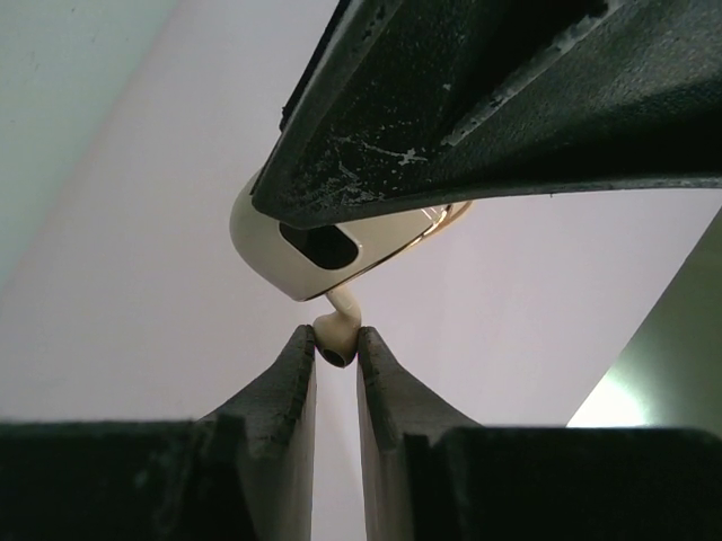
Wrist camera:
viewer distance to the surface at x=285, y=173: 0.089 meters
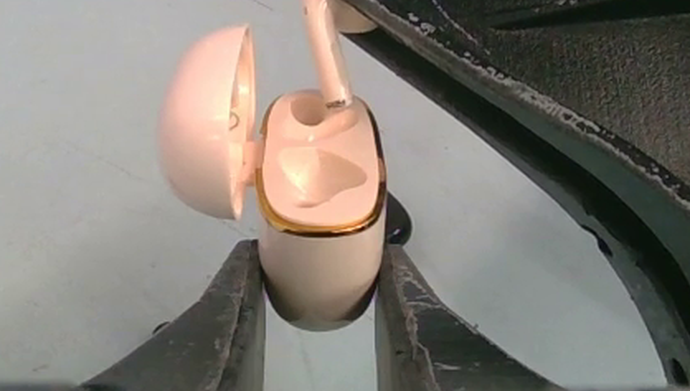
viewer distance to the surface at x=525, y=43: 0.131 meters
